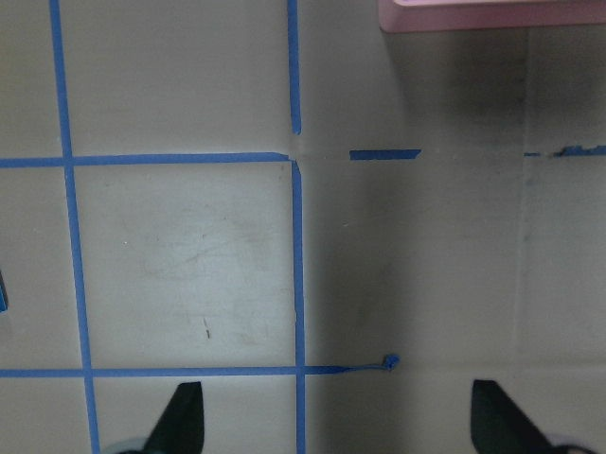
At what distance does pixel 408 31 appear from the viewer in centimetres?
43.9

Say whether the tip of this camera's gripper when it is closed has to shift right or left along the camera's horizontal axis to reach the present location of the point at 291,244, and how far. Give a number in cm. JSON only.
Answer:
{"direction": "left", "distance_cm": 2.8}

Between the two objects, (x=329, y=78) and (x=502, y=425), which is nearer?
(x=502, y=425)

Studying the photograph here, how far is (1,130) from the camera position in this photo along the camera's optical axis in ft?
1.502

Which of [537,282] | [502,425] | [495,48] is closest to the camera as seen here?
[502,425]

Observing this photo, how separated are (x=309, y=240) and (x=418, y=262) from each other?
4.74 inches

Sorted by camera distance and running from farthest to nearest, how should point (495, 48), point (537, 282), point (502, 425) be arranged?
point (537, 282) → point (495, 48) → point (502, 425)

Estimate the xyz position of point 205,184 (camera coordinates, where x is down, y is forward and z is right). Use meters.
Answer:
(-0.047, 0.465, -0.105)

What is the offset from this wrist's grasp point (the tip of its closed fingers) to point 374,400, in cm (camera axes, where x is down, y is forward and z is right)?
(13.8, 33.9, 6.6)

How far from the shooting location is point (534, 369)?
49.3 cm

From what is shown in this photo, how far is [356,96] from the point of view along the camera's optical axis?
1.480 feet

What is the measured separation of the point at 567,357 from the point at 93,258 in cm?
53.7

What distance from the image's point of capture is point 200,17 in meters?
0.441

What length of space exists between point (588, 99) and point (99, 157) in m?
0.511

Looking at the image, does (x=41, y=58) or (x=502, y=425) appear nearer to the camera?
(x=502, y=425)

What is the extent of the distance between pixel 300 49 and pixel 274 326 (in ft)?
0.969

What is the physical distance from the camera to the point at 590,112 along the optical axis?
1.481 ft

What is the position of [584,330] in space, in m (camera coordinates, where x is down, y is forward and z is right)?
(0.113, 0.486, 0.310)

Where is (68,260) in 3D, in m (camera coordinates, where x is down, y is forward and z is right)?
(0.035, 0.478, -0.258)

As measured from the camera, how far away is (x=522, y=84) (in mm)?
448

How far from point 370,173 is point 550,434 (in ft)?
1.208

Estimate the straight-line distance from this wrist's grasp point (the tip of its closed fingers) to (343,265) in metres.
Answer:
0.318

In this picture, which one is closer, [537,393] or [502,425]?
[502,425]

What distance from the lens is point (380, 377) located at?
496 mm

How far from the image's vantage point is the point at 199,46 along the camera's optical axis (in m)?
0.445

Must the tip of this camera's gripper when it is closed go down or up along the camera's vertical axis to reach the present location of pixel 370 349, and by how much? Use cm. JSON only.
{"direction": "down", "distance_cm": 7.7}

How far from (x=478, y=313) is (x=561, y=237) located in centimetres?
11.9
